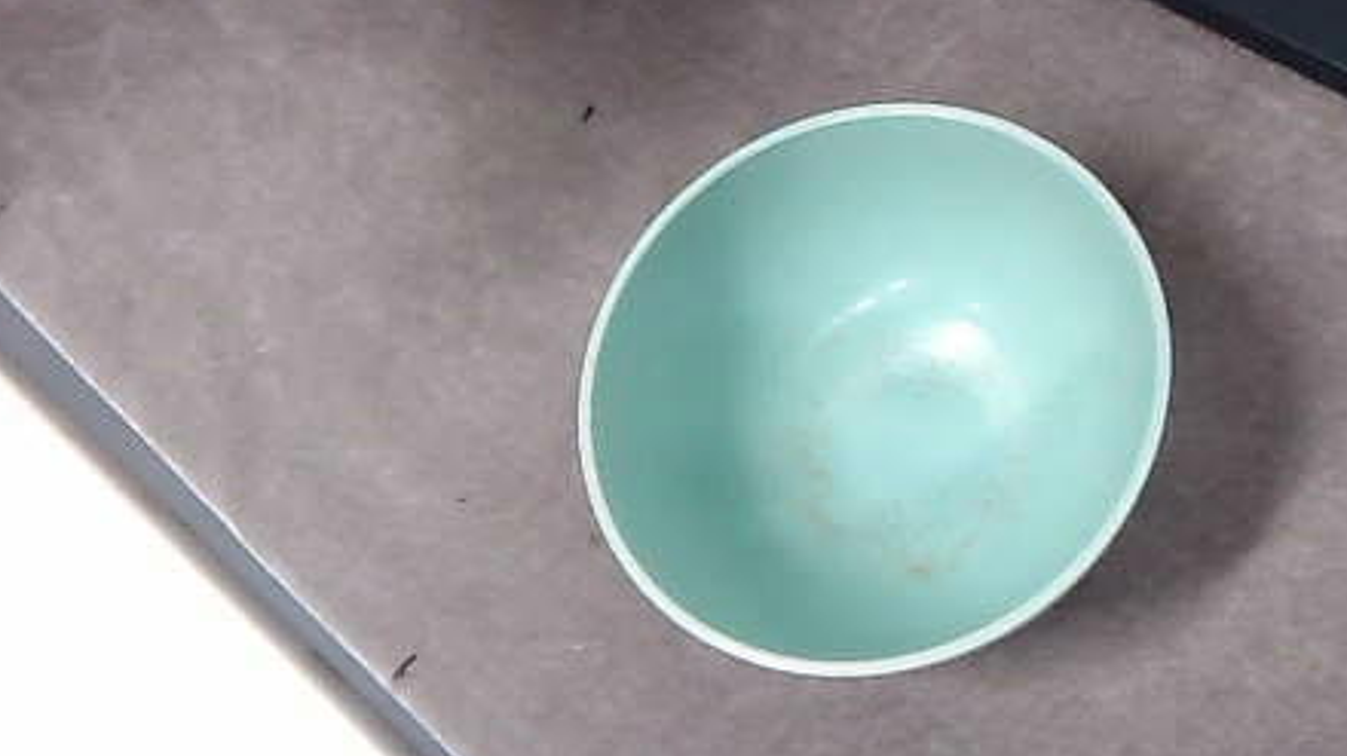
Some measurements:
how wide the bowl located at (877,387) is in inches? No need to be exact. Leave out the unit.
5
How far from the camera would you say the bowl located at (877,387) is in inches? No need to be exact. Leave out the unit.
13
